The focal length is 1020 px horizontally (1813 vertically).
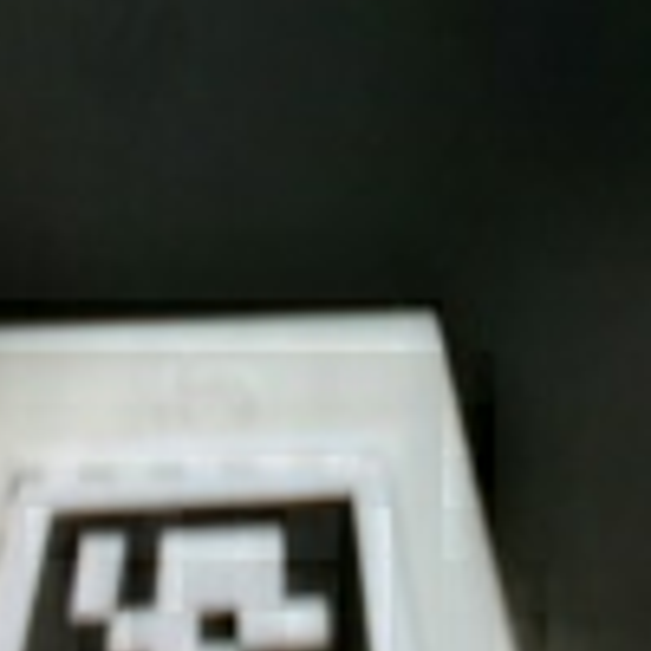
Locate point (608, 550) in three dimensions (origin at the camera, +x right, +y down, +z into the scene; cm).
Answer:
(2.6, 1.1, 9.4)

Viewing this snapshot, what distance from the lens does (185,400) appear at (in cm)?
7.7

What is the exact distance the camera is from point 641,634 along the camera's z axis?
9.6 cm

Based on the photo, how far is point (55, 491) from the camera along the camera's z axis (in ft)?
0.229

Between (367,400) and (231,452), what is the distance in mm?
11

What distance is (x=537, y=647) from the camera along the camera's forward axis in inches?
3.76

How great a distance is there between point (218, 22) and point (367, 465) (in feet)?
0.079

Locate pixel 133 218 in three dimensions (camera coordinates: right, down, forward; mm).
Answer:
(-16, -5, 85)

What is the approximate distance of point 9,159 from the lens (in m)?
0.083

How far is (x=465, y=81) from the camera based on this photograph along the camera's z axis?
0.084m

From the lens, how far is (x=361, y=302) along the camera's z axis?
0.087 metres

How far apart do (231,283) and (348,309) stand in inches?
0.40

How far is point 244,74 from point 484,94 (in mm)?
20

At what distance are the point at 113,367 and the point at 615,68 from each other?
4.3cm

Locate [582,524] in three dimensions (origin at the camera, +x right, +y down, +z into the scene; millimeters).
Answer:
(23, 10, 93)

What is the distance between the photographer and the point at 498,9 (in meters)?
0.083

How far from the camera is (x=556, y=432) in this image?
91 millimetres
